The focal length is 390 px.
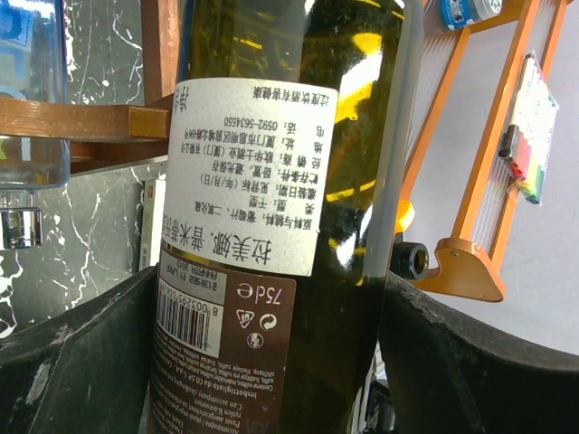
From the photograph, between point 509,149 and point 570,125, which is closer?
point 509,149

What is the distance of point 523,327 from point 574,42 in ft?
1.651

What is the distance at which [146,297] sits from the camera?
111 millimetres

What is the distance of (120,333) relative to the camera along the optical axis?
9.3 centimetres

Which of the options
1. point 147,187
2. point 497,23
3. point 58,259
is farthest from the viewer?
point 497,23

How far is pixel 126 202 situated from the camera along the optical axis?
0.431m

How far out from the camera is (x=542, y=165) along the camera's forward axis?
1.524 ft

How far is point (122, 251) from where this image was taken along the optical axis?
429 mm

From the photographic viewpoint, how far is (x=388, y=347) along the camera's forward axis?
116mm

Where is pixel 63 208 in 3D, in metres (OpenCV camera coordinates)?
(-0.230, -0.009, 0.386)

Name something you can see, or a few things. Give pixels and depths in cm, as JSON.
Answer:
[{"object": "wine bottle", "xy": [277, 136], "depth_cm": 9.1}, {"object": "wine rack", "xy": [33, 113], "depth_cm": 16.4}]

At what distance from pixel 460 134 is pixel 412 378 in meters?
0.788

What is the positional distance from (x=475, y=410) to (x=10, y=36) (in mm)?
246

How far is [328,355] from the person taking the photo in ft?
0.325

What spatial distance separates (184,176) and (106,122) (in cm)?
9.7

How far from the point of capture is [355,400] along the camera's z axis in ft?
0.351

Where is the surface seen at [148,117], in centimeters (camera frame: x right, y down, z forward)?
(-6.5, -4.6, 17.9)

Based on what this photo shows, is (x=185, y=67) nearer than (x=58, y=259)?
Yes
